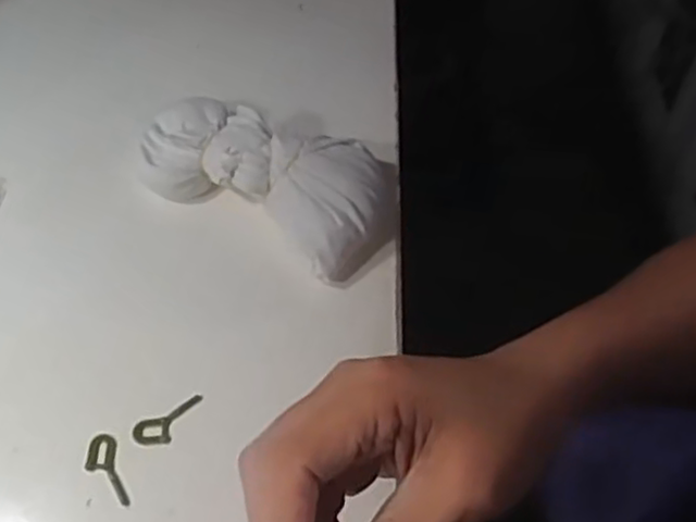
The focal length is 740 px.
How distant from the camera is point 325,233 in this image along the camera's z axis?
0.40m

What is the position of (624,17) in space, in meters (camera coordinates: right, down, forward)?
(0.425, -0.381, 1.154)

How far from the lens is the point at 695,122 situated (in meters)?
1.05

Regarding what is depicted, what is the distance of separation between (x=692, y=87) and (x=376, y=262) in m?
0.81

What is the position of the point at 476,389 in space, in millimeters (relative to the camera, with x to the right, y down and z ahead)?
(45, 45, 277)

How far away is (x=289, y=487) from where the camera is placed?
0.24 meters

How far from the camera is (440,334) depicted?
1.41m

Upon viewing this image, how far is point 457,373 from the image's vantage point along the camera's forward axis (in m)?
0.28

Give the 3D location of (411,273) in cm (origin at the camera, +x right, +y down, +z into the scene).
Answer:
(11.0, 1.7, 135.7)

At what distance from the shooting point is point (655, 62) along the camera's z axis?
47.16 inches

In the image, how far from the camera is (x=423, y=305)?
1393mm

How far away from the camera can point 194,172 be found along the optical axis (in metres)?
0.43

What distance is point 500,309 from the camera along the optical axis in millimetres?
1419
